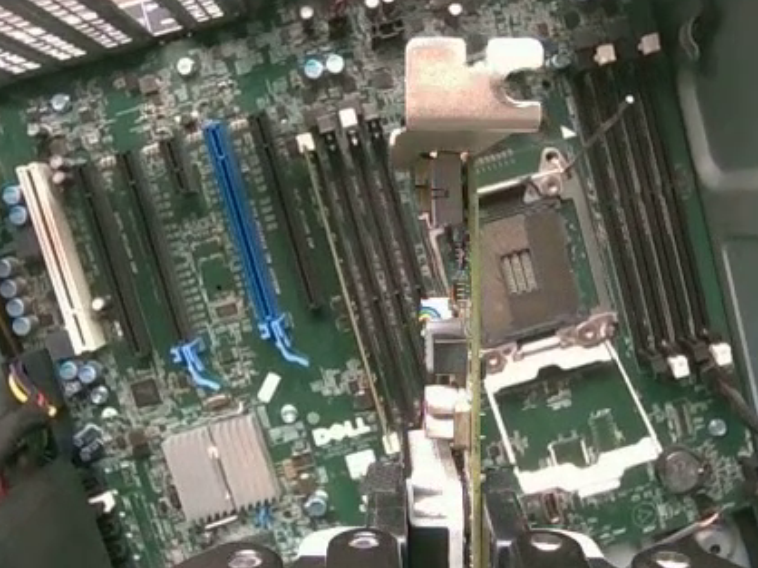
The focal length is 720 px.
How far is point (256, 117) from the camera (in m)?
0.311
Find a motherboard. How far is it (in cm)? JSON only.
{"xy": [245, 294], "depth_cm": 32.7}
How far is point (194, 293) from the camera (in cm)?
32.7
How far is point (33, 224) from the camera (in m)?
0.309
